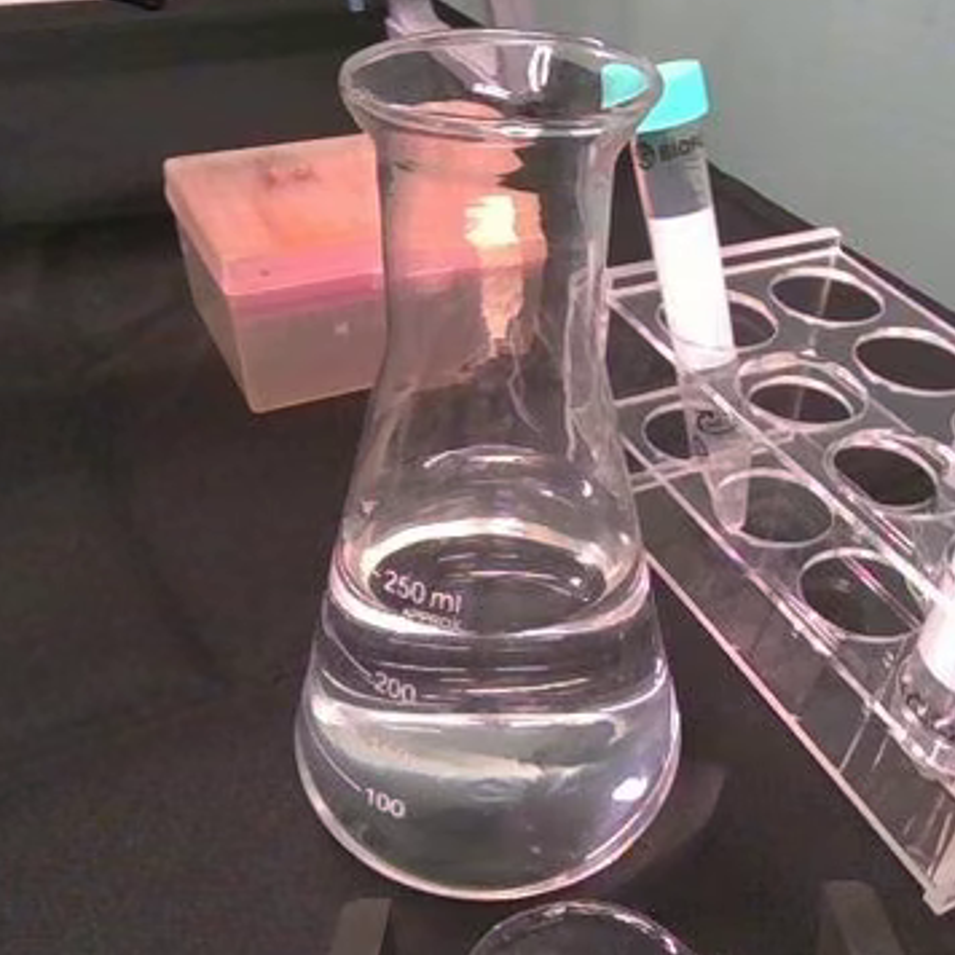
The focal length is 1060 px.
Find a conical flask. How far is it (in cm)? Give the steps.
Pixel: (486, 720)
Endpoints: (476, 898), (537, 34)
Size in the image = √((537 - 476)² + (898 - 34)²) = 866 px
True size ≈ 15.7 cm
Depth = focal length · true size / size in the image = 1060 · 15.7 / 866 = 19.2 cm
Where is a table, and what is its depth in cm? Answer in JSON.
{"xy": [36, 586], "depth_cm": 27.9}
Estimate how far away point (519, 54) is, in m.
0.157
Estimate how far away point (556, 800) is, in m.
0.203
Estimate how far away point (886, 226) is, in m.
0.792
